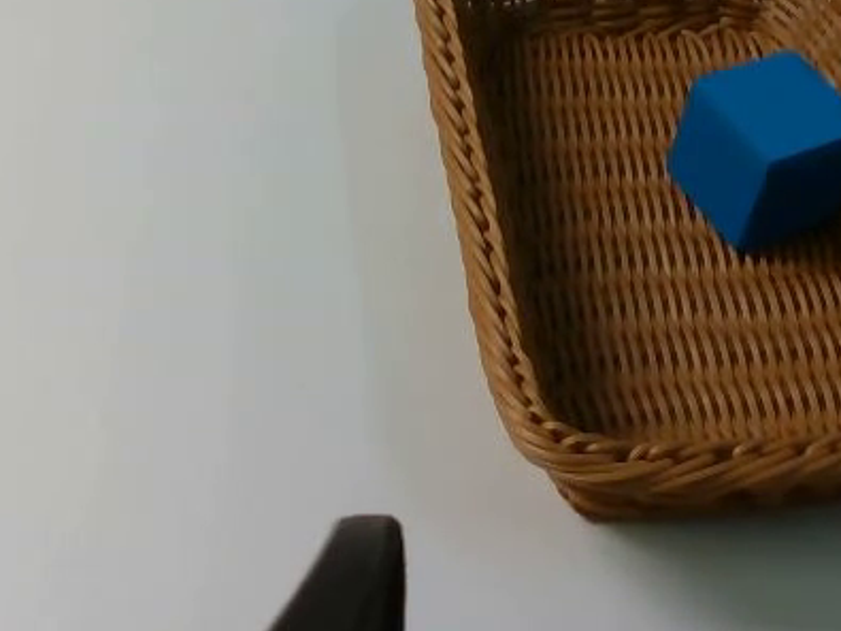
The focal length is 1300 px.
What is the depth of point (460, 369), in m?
0.484
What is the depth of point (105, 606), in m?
0.413
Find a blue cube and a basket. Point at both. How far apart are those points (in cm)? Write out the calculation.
Blue cube: at (769, 152), depth ≈ 48.3 cm
Basket: at (680, 376), depth ≈ 48.0 cm
Offset in the image plane ≈ 8.9 cm
Depth offset = 48.3 - 48.0 = 0.3 cm
Distance = √(offset in the image plane² + depth offset²) = √(8.9² + 0.3²) = 8.9 cm
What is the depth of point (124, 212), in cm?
52.2
